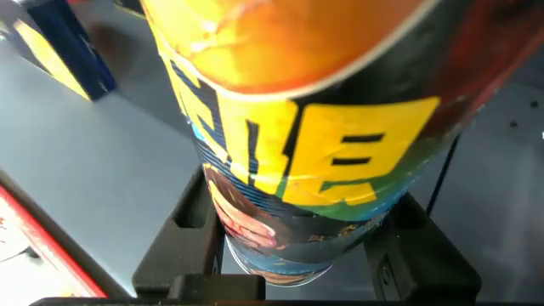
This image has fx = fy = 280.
From the camera, how far is the point at (99, 189) (cm)? Roughly is fine. Just the number.
25
What depth does the camera see the point at (495, 226) at (cm)? Roughly is fine. Just the number.
23
Which lies at a shorter distance from the camera: the point at (348, 154) or the point at (91, 97)?
point at (348, 154)
Tell me how far into the scene the point at (483, 183) sits, measured from the camera. [cm] Roughly is fine. Just the number.
25
